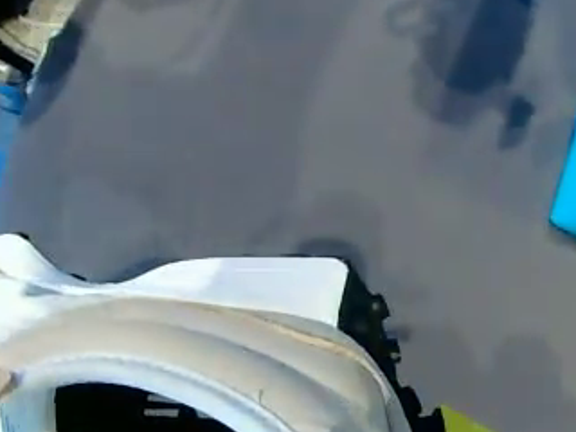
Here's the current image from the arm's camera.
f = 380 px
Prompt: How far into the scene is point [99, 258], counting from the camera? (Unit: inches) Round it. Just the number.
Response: 15

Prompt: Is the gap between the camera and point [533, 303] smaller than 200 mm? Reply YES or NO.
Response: NO.

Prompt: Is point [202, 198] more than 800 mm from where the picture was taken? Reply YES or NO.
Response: NO.

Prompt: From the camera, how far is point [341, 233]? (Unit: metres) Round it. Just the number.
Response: 0.33

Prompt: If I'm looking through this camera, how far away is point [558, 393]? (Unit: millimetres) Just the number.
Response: 286

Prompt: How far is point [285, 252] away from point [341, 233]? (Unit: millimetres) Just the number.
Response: 53

